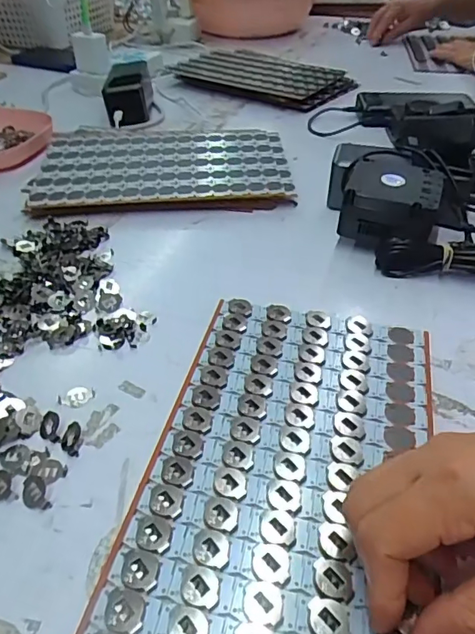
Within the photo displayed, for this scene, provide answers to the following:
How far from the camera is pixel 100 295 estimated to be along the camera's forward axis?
1.323 feet

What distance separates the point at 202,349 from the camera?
35.7 cm

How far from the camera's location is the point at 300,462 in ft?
0.931

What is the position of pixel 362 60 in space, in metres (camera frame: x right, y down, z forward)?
(0.241, -0.493, 0.958)

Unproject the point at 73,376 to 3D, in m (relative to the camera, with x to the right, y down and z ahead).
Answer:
(-0.111, 0.040, 0.338)

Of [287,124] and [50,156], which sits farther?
[287,124]

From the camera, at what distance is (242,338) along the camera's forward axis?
361mm

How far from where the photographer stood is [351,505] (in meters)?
0.229

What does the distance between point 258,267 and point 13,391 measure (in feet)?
0.691

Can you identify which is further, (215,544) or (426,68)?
(426,68)

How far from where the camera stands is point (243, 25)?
1088 millimetres

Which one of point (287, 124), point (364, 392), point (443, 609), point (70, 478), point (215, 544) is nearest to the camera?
point (443, 609)

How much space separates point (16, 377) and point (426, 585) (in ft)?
0.892

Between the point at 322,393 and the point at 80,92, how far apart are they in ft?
2.313

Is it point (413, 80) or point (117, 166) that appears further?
point (413, 80)

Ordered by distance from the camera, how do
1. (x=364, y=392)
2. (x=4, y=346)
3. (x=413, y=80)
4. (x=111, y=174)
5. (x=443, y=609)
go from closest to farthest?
(x=443, y=609) → (x=364, y=392) → (x=4, y=346) → (x=111, y=174) → (x=413, y=80)

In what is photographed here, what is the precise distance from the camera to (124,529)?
25.8 cm

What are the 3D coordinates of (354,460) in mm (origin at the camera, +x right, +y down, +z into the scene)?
(67, 82, 284)

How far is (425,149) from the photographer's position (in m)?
0.479

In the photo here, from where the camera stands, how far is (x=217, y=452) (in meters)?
0.290

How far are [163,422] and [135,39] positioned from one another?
1.028 meters

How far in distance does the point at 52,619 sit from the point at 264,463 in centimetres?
12.7

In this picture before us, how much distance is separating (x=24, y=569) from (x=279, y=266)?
28.3 cm
